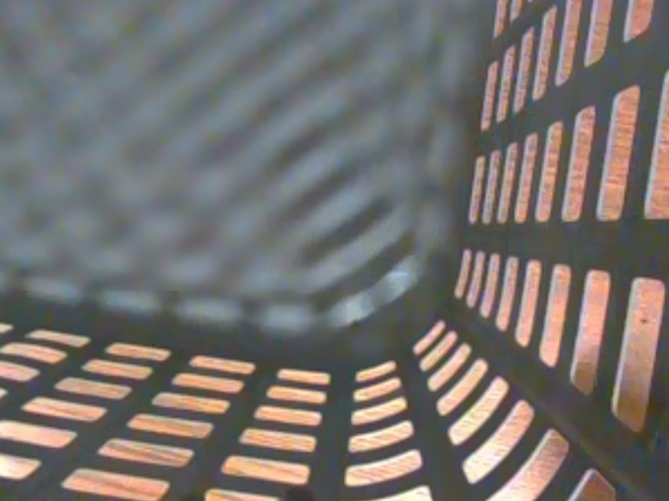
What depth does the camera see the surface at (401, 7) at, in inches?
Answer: The depth is 12.1 in.
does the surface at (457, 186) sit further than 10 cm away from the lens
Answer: yes
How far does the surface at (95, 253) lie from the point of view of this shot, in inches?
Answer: 12.6 in.
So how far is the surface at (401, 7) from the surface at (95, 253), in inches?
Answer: I'd say 6.7 in.
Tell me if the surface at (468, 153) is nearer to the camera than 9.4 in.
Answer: no
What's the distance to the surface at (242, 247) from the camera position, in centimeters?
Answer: It's 31.6 cm away.
